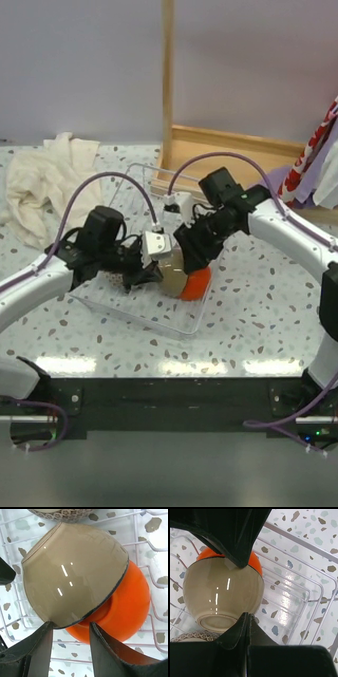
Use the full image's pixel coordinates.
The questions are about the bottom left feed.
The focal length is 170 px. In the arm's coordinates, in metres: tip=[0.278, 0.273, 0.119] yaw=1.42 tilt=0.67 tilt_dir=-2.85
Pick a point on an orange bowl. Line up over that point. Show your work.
Orange bowl: at (123, 610)
Spot straight below the gripper: (70, 624)
Gap right in the picture ≈ 0.044 m
Gap up in the picture ≈ 0.008 m
Picture right, in the arm's axes = (cos(yaw), sin(yaw)) = (cos(1.42), sin(1.42)) = (0.150, 0.989)
Picture up, in the arm's axes = (-sin(yaw), cos(yaw)) = (-0.989, 0.150)
Move = gap right × picture right + gap up × picture up = 0.044 × (0.150, 0.989) + 0.008 × (-0.989, 0.150) = (-0.001, 0.045) m
Goal = tip + move = (0.278, 0.273) + (-0.001, 0.045) = (0.277, 0.318) m
Length of the move = √((-0.001)² + 0.045²) = 0.045 m
Lined up to begin with (within 0.02 m)? 0.045 ≥ 0.02, so no
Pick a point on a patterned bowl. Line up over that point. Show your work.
Patterned bowl: at (68, 510)
Spot straight below the gripper: (70, 624)
Gap right in the picture ≈ -0.017 m
Gap up in the picture ≈ 0.103 m
Picture right, in the arm's axes = (cos(yaw), sin(yaw)) = (cos(1.42), sin(1.42)) = (0.150, 0.989)
Picture up, in the arm's axes = (-sin(yaw), cos(yaw)) = (-0.989, 0.150)
Move = gap right × picture right + gap up × picture up = -0.017 × (0.150, 0.989) + 0.103 × (-0.989, 0.150) = (-0.104, -0.001) m
Goal = tip + move = (0.278, 0.273) + (-0.104, -0.001) = (0.174, 0.272) m
Length of the move = √((-0.104)² + (-0.001)²) = 0.104 m
Lined up to begin with (within 0.02 m)? 0.104 ≥ 0.02, so no
